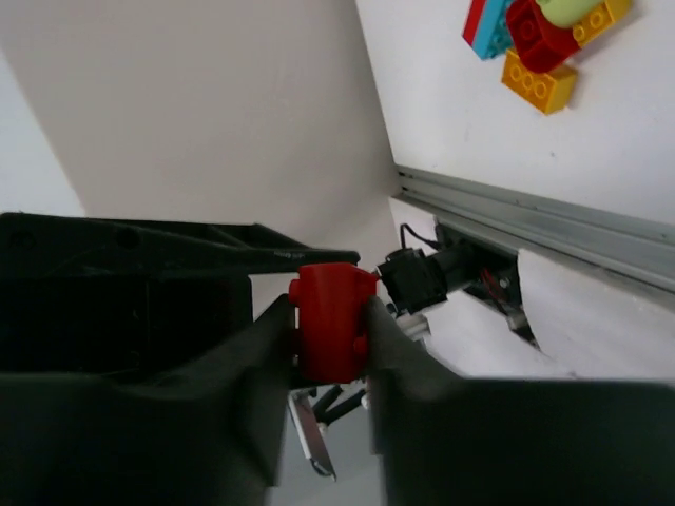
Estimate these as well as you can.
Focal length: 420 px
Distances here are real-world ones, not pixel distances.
**The point at (68, 21) is how far from the point at (157, 482)? Reply in plain English.**
I'd say 81.9 centimeters.

**How far is the point at (456, 255) from where the picture was taken? Reply in plain English.**
57.3 centimeters, roughly.

**Compute the depth of the point at (68, 21) in camera coordinates. Reply in plain English.**
Roughly 64.0 centimeters.

**Of the point at (157, 482) and the point at (352, 339), which sits deeper in the scene? Reply in plain English.**
The point at (352, 339), it's more distant.

**Find the distance between the point at (411, 82) and the camera. Reply in plain English.**
Roughly 59.8 centimeters.

